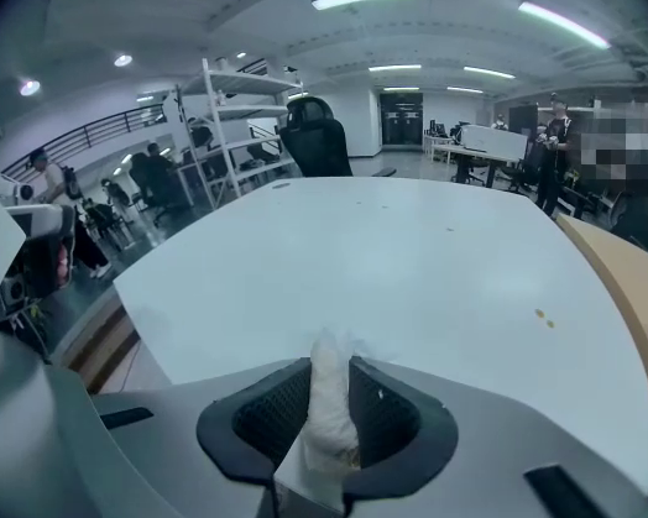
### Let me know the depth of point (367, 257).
About 0.213 m.

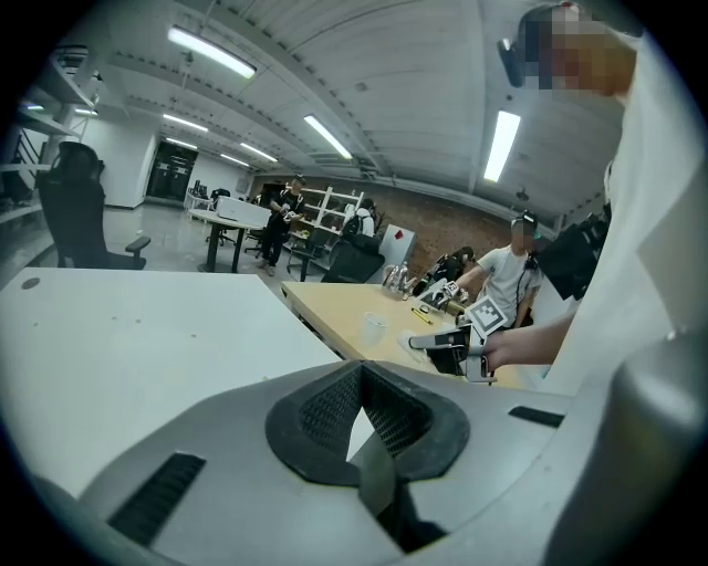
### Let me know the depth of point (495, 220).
About 2.682 m.

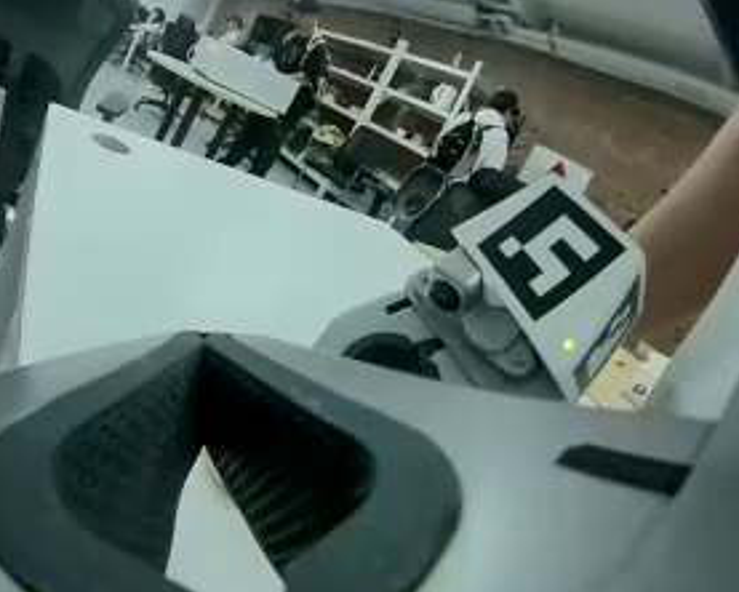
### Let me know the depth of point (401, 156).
About 3.941 m.

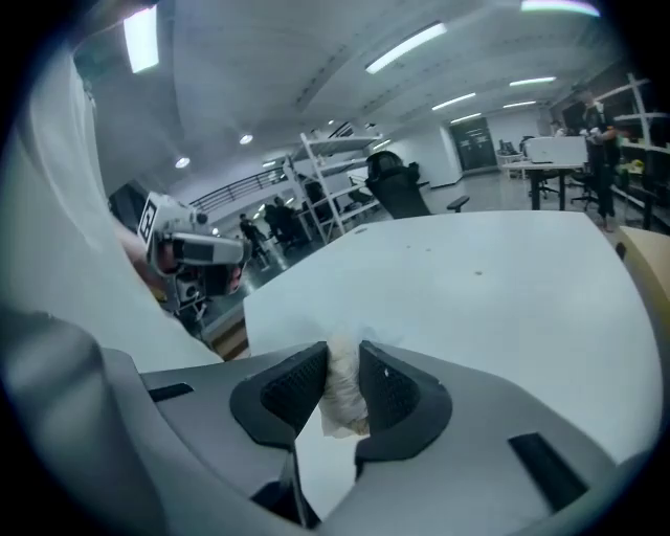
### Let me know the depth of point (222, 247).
About 0.149 m.

